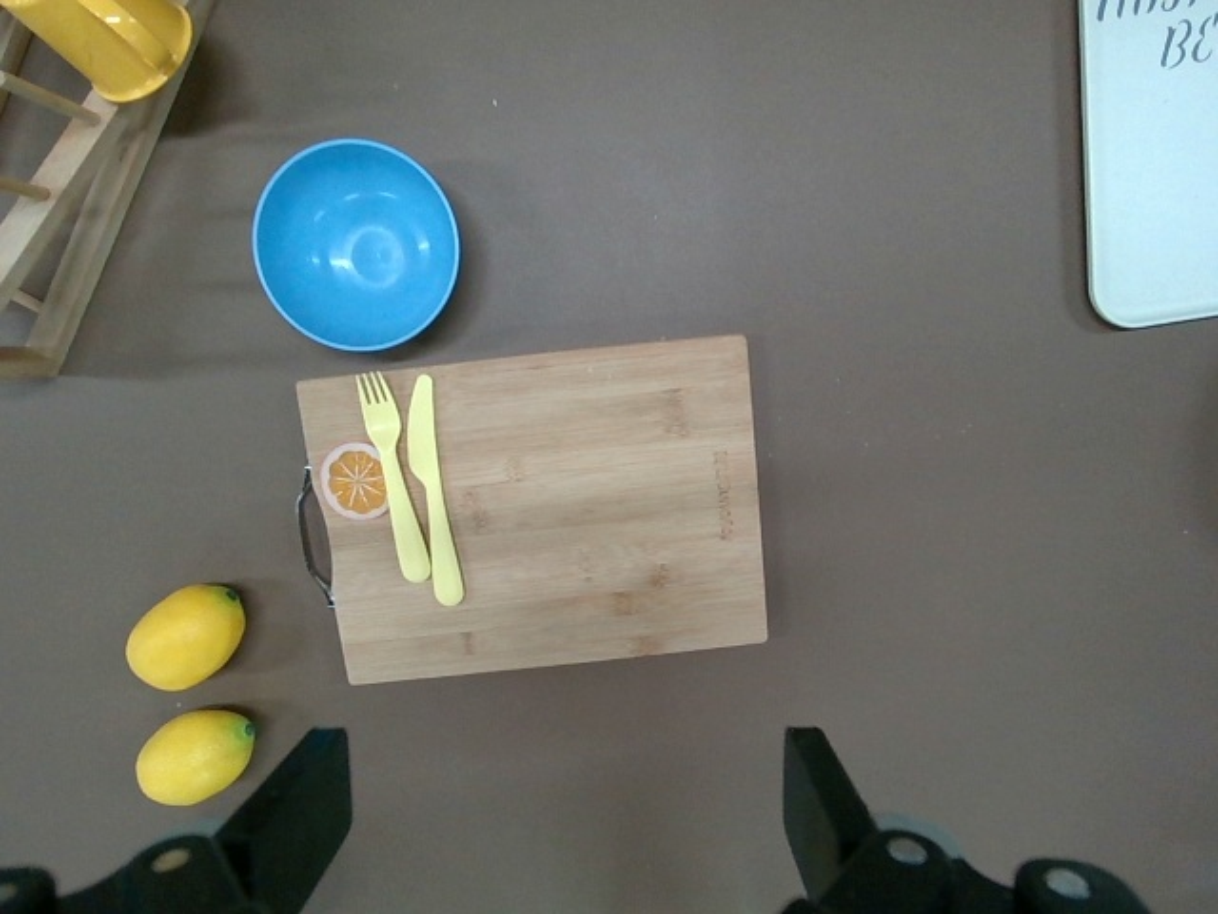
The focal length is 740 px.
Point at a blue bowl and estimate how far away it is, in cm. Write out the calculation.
Position in the image: (356, 246)
Endpoints: (356, 139), (356, 349)
Apparent size = 349 − 139 = 210 px
Real size ≈ 13.5 cm
Distance = focal length × real size ÷ apparent size = 740 × 13.5 ÷ 210 = 47.6 cm
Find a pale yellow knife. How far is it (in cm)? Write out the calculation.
Position in the image: (421, 419)
Endpoints: (414, 383), (448, 605)
Apparent size = √((448 − 414)² + (605 − 383)²) = 225 px
Real size ≈ 16.8 cm
Distance = focal length × real size ÷ apparent size = 740 × 16.8 ÷ 225 = 55.3 cm
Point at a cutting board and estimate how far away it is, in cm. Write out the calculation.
Position in the image: (598, 465)
Endpoints: (327, 531), (755, 488)
Apparent size = √((755 − 327)² + (531 − 488)²) = 430 px
Real size ≈ 32.2 cm
Distance = focal length × real size ÷ apparent size = 740 × 32.2 ÷ 430 = 55.4 cm
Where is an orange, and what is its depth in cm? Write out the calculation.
Position in the image: (353, 480)
Endpoints: (344, 444), (359, 518)
Apparent size = √((359 − 344)² + (518 − 444)²) = 76 px
Real size ≈ 5.6 cm
Distance = focal length × real size ÷ apparent size = 740 × 5.6 ÷ 76 = 54.5 cm
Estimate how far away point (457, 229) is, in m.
0.485
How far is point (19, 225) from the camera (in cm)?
45.3
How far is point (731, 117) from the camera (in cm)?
52.6
